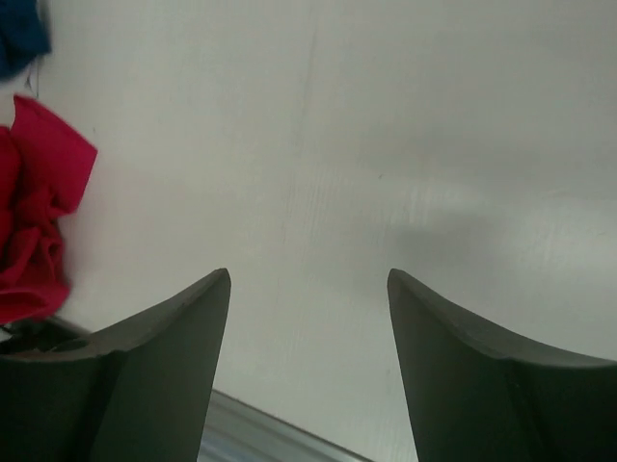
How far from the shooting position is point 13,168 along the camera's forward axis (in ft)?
1.73

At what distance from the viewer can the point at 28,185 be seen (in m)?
0.54

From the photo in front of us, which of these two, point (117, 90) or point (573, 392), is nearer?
point (573, 392)

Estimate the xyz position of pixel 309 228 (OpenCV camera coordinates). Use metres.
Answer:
(0.000, -0.007, 0.357)

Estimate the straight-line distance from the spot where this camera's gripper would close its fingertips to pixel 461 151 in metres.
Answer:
0.21

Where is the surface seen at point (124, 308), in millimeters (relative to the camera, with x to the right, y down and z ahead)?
(-236, 92, 477)

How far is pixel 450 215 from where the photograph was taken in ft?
1.00

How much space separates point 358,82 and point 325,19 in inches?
2.68

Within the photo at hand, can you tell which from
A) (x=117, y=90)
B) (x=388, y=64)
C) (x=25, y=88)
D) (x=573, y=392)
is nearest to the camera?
(x=573, y=392)

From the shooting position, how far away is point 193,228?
0.42m

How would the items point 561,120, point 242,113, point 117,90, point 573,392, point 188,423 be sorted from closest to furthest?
point 573,392, point 188,423, point 561,120, point 242,113, point 117,90

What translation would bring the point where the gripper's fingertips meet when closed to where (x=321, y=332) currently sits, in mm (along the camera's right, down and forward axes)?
(13, 75, 210)

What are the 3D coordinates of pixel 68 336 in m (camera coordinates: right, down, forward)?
(-0.337, 0.141, 0.522)

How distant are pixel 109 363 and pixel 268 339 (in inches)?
13.16

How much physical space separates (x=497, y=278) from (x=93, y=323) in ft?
1.64

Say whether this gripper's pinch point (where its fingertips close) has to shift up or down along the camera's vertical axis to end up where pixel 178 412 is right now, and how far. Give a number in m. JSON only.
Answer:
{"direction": "down", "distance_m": 0.026}

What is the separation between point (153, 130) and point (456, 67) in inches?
12.99

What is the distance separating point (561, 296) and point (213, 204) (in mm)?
327

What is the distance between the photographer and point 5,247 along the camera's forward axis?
0.52m

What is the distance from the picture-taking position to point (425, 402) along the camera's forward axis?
0.330 feet

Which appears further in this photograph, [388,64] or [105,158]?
[105,158]

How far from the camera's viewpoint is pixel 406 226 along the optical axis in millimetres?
319

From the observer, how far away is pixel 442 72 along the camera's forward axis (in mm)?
300

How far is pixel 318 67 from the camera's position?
1.129ft

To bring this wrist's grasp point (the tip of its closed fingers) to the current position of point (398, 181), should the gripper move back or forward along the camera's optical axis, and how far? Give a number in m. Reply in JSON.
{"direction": "forward", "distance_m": 0.170}

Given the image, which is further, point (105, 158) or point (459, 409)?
point (105, 158)
